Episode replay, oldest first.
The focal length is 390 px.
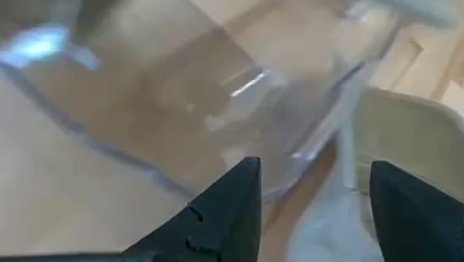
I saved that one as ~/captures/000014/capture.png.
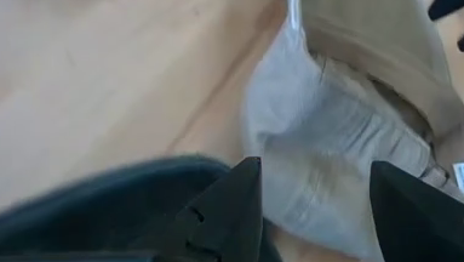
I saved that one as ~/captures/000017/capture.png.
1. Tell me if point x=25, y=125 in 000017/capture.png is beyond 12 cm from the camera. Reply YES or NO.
YES
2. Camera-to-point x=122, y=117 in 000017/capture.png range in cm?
It's about 22.8 cm away.
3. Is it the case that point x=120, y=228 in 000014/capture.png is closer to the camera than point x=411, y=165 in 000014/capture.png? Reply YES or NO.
YES
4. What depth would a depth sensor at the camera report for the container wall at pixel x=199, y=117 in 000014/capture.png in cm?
It's roughly 26.2 cm from the lens.
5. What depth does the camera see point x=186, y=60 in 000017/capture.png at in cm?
Its depth is about 25.5 cm.
